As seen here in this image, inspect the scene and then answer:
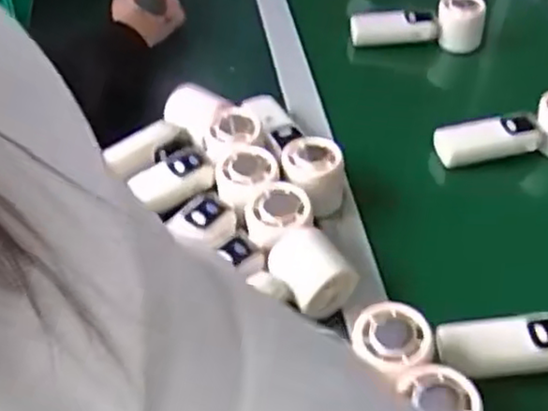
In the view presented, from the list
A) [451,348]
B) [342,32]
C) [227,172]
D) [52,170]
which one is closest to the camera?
[52,170]

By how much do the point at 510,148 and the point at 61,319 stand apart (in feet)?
2.070

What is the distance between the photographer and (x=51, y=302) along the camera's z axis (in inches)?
6.73

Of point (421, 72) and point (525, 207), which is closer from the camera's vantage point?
point (525, 207)

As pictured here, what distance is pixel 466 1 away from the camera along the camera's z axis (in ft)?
2.822

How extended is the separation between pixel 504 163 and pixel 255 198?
28.7cm

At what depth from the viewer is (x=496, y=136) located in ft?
2.361

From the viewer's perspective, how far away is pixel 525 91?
40.93 inches

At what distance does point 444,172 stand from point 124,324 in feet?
1.926

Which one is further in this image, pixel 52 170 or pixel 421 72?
pixel 421 72

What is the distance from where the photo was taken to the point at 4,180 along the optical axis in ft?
0.529

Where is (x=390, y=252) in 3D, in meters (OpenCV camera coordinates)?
(0.129, 0.052, 0.775)

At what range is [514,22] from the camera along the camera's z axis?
106.9cm

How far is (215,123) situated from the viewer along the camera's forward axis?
667 mm

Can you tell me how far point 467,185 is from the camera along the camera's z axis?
28.57 inches

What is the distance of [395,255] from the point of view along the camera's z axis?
2.546 ft

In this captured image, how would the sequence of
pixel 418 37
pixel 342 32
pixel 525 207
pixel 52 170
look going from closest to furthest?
pixel 52 170 → pixel 525 207 → pixel 418 37 → pixel 342 32

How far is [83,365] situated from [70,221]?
0.038m

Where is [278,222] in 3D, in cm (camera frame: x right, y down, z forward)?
(0.4, 1.4, 58.8)

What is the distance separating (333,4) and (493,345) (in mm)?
711

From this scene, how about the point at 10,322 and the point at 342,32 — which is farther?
the point at 342,32

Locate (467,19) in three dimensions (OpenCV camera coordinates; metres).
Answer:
(0.242, -0.233, 0.863)

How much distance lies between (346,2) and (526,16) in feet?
0.912
